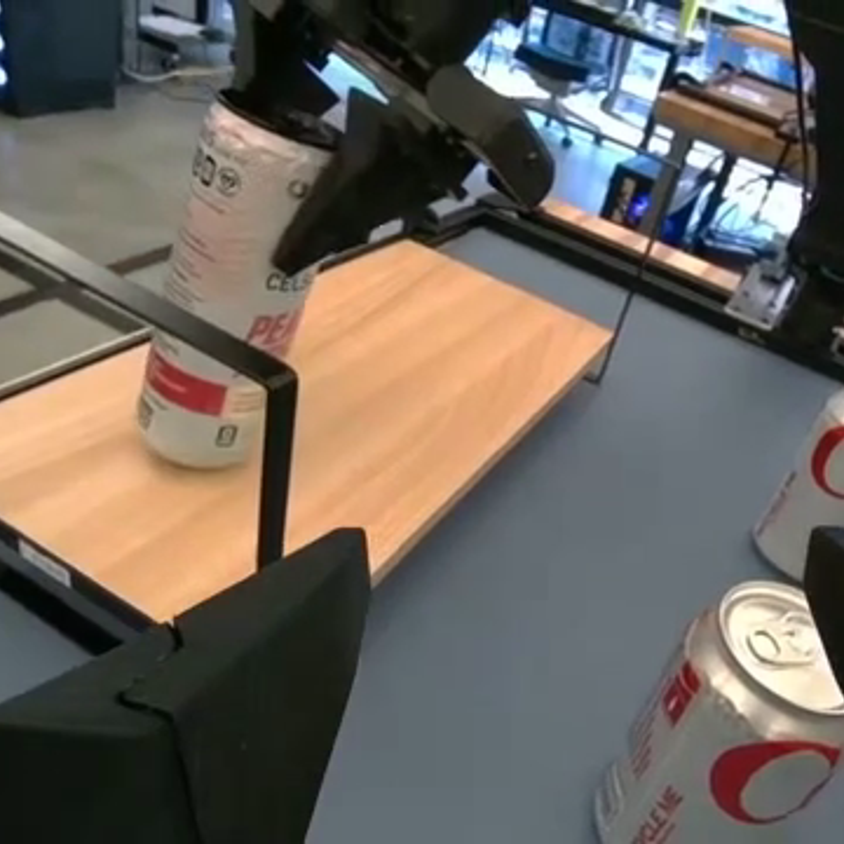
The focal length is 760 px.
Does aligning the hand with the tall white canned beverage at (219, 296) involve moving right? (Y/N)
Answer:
N.
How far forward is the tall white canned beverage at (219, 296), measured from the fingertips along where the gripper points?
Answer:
The tall white canned beverage at (219, 296): 202 millimeters.
